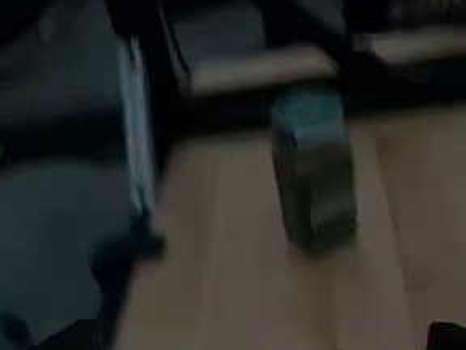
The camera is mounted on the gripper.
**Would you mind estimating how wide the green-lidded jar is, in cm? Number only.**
4.9

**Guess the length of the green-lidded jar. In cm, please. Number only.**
11.2

